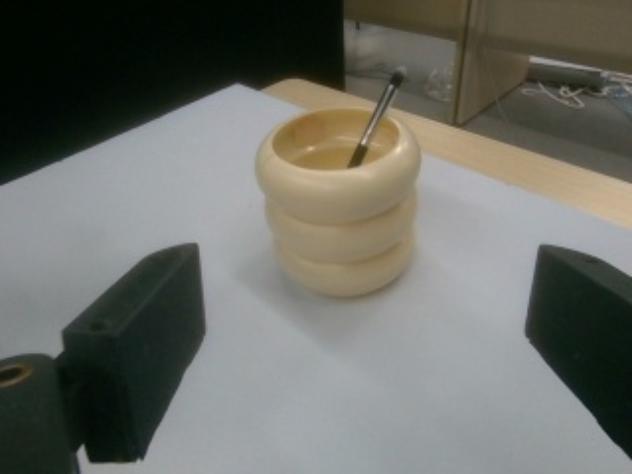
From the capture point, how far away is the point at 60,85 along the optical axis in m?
0.892

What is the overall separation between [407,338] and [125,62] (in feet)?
3.179

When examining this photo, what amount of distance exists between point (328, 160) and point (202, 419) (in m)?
0.190

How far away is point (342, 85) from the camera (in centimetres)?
149.0

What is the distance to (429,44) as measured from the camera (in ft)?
8.530

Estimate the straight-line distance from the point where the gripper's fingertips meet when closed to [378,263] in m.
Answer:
0.165

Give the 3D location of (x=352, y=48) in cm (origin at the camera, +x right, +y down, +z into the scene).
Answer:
(22.7, -116.3, 263.4)

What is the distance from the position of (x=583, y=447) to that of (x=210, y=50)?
3.787 ft

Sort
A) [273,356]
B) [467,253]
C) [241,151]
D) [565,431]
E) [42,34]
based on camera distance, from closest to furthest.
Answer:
[565,431]
[273,356]
[467,253]
[241,151]
[42,34]

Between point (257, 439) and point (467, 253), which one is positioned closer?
point (257, 439)

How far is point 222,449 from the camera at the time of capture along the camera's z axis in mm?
227

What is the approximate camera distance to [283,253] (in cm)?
29.4

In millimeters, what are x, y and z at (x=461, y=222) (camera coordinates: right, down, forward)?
(117, -12, 342)

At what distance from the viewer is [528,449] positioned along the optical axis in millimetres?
211

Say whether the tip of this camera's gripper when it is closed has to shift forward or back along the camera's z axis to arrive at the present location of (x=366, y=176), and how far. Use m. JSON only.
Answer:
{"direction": "forward", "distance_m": 0.121}

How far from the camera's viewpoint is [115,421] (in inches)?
2.62

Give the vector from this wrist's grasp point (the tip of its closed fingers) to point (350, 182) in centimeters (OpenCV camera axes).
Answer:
(0.8, -3.8, 11.9)

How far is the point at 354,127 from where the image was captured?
11.78 inches

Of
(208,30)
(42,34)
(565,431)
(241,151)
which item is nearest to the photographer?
(565,431)

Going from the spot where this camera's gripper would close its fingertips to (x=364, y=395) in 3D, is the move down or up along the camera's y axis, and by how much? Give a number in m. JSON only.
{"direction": "down", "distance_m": 0.081}

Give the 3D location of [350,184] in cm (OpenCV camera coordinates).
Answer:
(1.9, -2.8, 23.1)

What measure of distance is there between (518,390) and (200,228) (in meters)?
0.266

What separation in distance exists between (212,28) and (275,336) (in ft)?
3.409

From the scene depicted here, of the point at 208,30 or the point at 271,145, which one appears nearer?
the point at 271,145

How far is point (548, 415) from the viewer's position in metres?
0.223

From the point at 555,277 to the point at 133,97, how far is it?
1.092 m

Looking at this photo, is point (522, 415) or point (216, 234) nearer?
point (522, 415)
